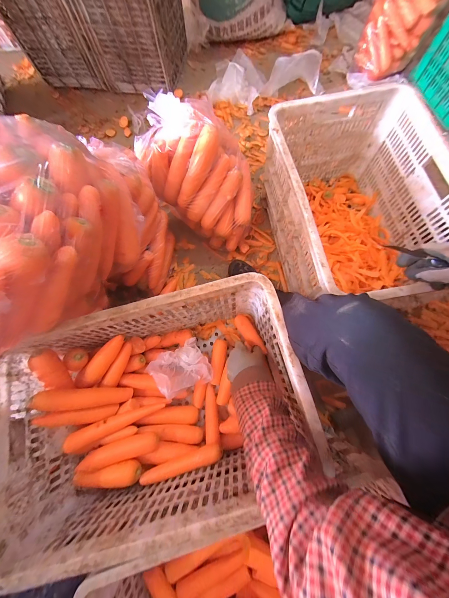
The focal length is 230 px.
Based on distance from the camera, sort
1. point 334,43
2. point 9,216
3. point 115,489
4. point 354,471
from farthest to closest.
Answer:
point 334,43 → point 115,489 → point 354,471 → point 9,216

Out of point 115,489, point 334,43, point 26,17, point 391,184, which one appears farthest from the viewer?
point 334,43

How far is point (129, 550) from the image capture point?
310 mm

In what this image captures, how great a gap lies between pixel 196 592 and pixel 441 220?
0.93 meters

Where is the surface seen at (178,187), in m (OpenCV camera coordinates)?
(-0.122, -0.300, 0.608)

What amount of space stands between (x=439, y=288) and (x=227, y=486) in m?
0.50

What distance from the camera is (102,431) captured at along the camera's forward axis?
486 millimetres

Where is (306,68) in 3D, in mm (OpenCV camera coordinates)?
(326, -917, 901)

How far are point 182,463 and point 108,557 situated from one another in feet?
0.63

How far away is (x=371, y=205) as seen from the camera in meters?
0.74

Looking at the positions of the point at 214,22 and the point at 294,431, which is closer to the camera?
the point at 294,431

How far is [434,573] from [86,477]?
55.9 cm

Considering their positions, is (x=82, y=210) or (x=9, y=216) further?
(x=82, y=210)

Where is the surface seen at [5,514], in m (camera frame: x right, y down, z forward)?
(-0.340, 0.335, 0.352)

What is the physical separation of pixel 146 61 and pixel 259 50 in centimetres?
55.0

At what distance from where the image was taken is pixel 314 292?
0.51 metres

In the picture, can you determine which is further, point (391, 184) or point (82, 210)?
point (391, 184)

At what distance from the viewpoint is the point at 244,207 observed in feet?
2.15

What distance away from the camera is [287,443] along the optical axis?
0.29 meters

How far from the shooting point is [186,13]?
101.6cm

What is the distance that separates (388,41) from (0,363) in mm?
1549

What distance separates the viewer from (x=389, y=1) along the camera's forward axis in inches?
30.69

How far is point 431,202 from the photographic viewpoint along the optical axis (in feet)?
1.75
